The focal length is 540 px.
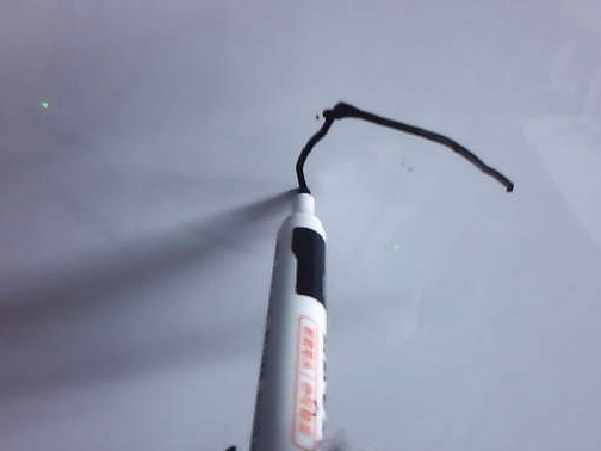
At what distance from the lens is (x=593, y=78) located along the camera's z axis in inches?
5.82

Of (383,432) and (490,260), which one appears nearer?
(490,260)

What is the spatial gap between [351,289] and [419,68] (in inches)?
3.15

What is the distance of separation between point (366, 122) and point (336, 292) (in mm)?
64

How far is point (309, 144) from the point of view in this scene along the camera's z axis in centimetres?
17.5

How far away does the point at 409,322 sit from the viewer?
0.642ft

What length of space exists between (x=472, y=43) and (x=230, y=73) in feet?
0.237

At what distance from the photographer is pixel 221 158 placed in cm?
18.4

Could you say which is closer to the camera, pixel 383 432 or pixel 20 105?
pixel 20 105

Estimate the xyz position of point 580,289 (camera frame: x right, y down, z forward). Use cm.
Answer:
(9.3, 2.1, 17.5)

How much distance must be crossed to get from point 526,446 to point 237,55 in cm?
18.2

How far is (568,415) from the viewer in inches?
7.80

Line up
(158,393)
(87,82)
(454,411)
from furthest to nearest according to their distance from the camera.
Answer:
(158,393) → (454,411) → (87,82)

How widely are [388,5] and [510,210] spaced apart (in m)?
0.072

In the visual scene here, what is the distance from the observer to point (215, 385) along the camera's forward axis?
0.766 ft

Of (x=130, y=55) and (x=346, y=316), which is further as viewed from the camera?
(x=346, y=316)

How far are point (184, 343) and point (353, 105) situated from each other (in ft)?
0.401

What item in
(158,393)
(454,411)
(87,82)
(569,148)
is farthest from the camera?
(158,393)

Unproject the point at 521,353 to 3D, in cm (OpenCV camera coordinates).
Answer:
(8.0, 4.6, 19.1)

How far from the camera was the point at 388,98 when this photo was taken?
0.535ft

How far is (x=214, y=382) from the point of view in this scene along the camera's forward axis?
23.3cm

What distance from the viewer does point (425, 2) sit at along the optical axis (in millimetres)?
150

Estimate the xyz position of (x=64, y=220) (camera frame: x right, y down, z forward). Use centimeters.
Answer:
(-8.8, -0.2, 21.2)
